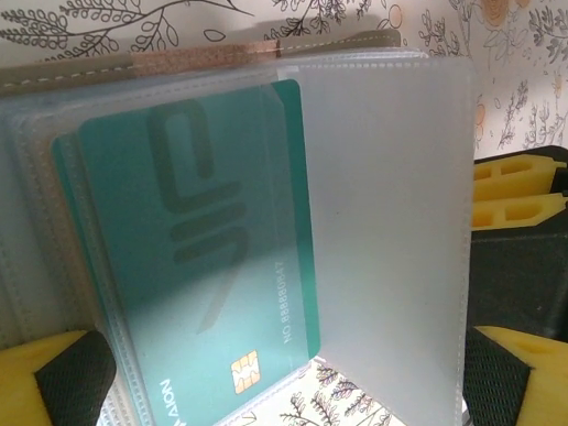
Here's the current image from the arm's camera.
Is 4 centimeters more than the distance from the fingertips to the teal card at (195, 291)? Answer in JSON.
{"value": true}
